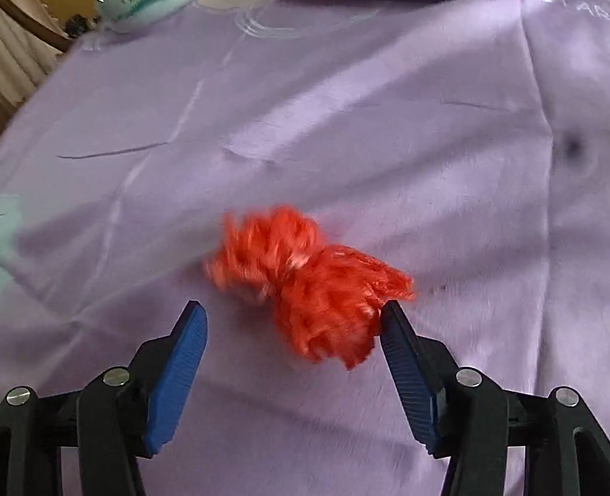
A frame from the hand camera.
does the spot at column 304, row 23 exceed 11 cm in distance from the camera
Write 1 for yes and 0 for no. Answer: 1
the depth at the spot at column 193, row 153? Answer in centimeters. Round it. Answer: approx. 20 cm
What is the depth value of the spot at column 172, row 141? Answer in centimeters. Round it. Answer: approx. 22 cm
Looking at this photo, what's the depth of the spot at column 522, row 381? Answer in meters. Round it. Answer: approx. 0.11 m
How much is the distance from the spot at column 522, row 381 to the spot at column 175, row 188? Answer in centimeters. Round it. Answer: approx. 20 cm
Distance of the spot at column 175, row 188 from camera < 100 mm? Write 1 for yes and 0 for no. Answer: 0
